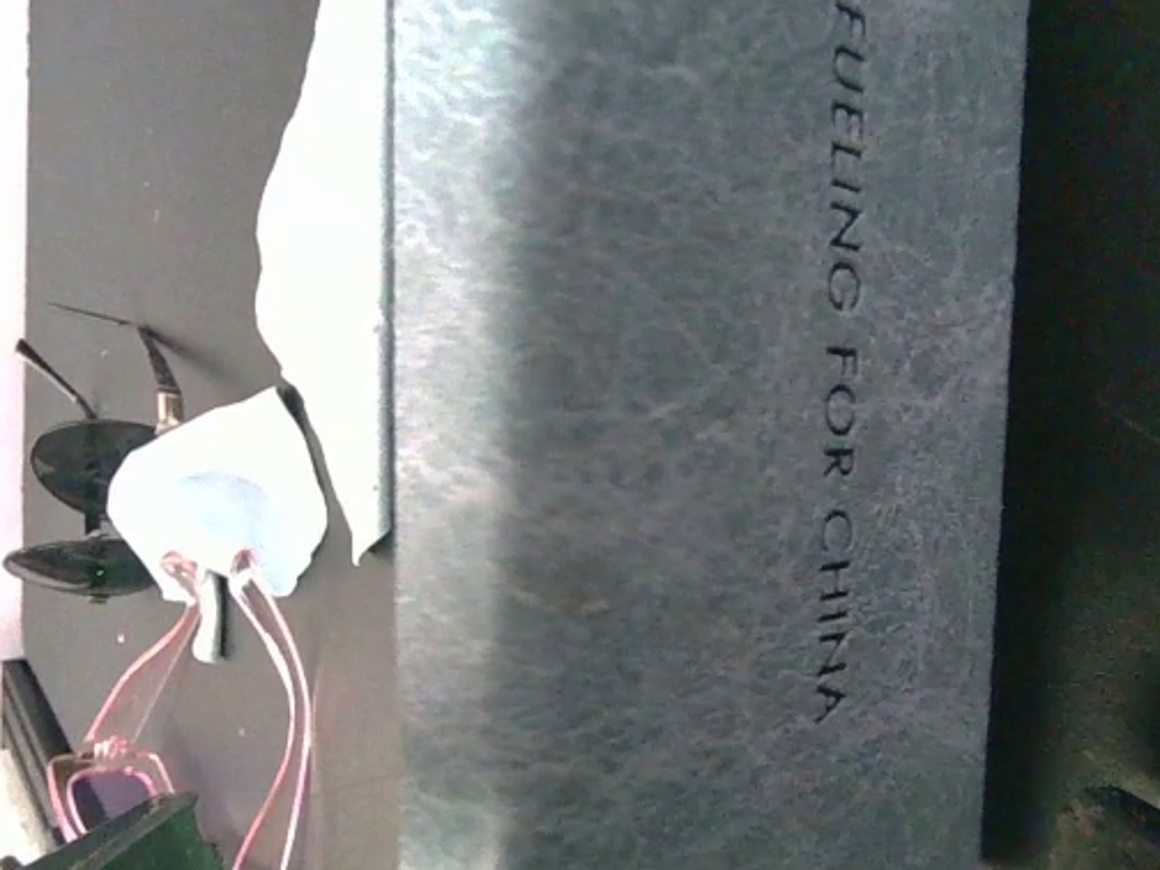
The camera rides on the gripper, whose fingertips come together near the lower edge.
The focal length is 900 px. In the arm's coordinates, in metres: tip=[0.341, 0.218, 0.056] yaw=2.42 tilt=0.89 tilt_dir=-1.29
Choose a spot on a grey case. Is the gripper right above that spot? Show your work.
Grey case: pixel (703, 205)
Where the gripper would land: (879, 751)
Gap right in the image ≈ 0.025 m (measured in the arm's xy plane; from this camera angle, the point appears left of the landing spot)
Gap up in the image ≈ 0.057 m
Image right, in the arm's axes = (cos(yaw), sin(yaw)) = (cos(2.42), sin(2.42)) = (-0.751, 0.661)
Image up, in the arm's axes = (-sin(yaw), cos(yaw)) = (-0.661, -0.751)
Move = gap right × image right + gap up × image up = 0.025 × (-0.751, 0.661) + 0.057 × (-0.661, -0.751) = (-0.056, -0.026) m
Target = tip + move = (0.341, 0.218) + (-0.056, -0.026) = (0.285, 0.192) m
Length of the move = √((-0.056)² + (-0.026)²) = 0.062 m
Lined up (within 0.02 m)? 0.062 ≥ 0.02, so no
